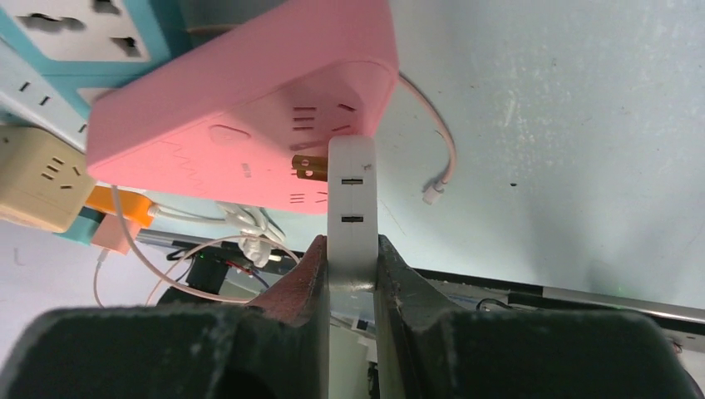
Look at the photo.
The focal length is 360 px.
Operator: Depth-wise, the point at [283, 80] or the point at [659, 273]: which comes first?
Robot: point at [283, 80]
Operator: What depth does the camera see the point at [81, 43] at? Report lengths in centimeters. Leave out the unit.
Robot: 12.2
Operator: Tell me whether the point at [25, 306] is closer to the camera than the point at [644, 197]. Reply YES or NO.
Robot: NO.
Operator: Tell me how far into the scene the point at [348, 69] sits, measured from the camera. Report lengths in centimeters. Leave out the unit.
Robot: 10.5
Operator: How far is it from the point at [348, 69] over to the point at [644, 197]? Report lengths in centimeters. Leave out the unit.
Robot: 17.2
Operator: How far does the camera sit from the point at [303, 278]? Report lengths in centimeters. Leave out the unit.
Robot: 9.5
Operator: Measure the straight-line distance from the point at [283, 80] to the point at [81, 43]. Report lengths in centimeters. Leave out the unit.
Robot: 7.6
